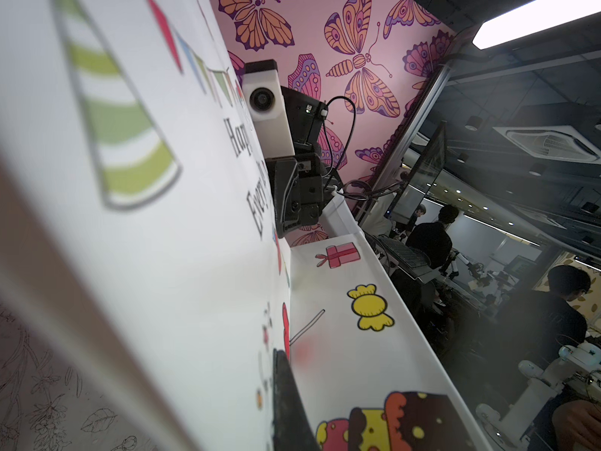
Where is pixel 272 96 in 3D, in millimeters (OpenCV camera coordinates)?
(-25, -104, 214)

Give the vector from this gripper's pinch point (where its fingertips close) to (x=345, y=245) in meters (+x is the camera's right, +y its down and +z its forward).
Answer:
(0.048, -0.033, 0.128)

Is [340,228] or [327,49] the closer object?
[340,228]

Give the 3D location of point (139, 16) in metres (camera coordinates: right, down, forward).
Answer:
(-0.032, -0.039, 0.047)

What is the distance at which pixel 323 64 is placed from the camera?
0.648m

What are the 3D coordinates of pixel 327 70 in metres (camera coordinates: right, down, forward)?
(0.064, -0.372, 0.655)

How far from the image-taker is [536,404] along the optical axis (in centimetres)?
72.8

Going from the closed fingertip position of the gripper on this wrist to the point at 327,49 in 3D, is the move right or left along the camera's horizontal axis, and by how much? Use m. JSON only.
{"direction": "right", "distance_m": 0.075}

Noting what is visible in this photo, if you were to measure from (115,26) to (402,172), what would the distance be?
30.16 inches

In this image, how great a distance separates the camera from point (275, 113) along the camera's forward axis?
0.733ft

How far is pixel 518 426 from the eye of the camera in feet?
2.430

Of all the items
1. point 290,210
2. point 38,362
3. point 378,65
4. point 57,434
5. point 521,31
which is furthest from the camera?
point 378,65

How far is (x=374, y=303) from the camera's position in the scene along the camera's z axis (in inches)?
6.61

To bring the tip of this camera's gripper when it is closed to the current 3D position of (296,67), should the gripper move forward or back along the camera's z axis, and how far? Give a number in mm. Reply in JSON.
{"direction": "forward", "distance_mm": 542}

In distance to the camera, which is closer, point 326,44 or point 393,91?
point 326,44

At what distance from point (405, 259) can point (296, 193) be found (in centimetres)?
57.8

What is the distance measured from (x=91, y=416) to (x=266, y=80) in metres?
0.519

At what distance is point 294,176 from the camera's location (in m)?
0.235

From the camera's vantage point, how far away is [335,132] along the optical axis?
2.325 feet

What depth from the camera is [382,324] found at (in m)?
0.153

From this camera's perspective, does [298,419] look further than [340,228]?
No

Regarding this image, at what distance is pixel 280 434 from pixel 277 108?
216mm

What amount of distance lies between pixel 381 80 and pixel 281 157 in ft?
1.887

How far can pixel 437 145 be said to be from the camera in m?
0.610

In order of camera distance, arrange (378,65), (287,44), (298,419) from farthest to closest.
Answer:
1. (378,65)
2. (287,44)
3. (298,419)

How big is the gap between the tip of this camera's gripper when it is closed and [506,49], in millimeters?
717

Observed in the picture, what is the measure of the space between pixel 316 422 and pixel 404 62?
2.575ft
